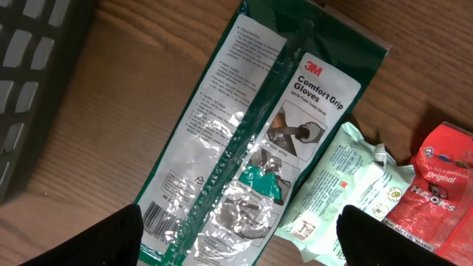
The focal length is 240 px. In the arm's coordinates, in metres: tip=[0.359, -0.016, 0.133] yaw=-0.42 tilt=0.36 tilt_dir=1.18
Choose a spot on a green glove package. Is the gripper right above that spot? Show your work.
Green glove package: at (293, 66)
Spot straight below the gripper: (238, 156)
Offset right in the picture ≈ 0.047 m
Offset up in the picture ≈ 0.082 m
Picture right, in the arm's axes = (cos(yaw), sin(yaw)) = (cos(-0.42), sin(-0.42)) = (0.913, -0.408)
Picture up, in the arm's axes = (-sin(yaw), cos(yaw)) = (0.408, 0.913)
Move = offset right × picture right + offset up × picture up = 0.047 × (0.913, -0.408) + 0.082 × (0.408, 0.913) = (0.076, 0.056) m
New position = tip + move = (0.359, -0.016) + (0.076, 0.056) = (0.435, 0.040) m
Distance to move = √(0.076² + 0.056²) = 0.094 m
Lined up (within 0.02 m)? 0.094 ≥ 0.02, so no
